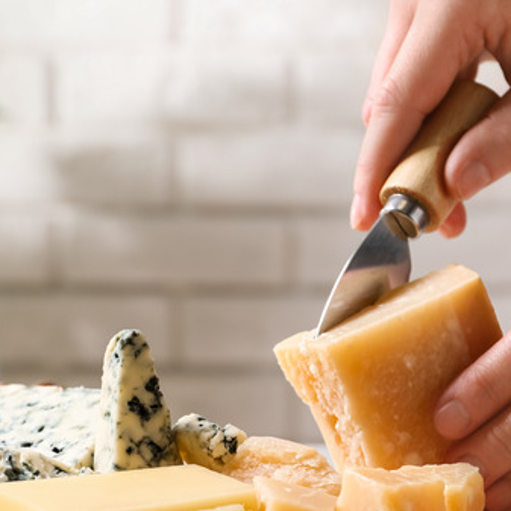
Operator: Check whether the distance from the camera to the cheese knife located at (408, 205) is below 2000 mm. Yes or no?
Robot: Yes.
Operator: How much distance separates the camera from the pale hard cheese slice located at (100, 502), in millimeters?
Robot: Approximately 670 mm.
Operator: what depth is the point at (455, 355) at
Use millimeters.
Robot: Approximately 758 mm.
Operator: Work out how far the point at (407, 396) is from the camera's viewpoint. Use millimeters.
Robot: Approximately 750 mm.
